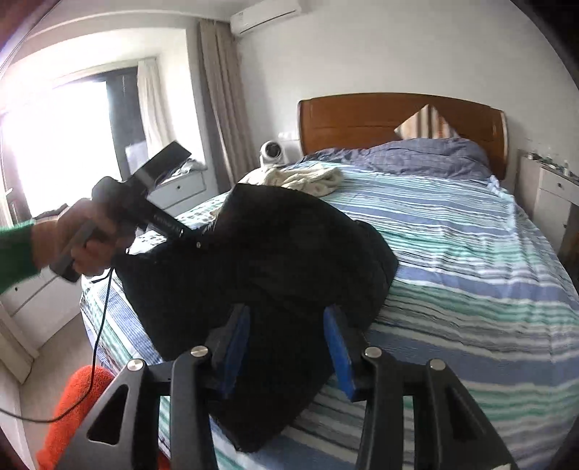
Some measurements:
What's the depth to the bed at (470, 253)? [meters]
0.43 m
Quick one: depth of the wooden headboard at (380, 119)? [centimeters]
138 cm
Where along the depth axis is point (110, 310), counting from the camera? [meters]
0.36 m
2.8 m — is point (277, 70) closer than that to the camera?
yes
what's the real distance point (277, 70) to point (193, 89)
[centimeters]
84 cm
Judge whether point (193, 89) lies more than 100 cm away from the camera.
yes
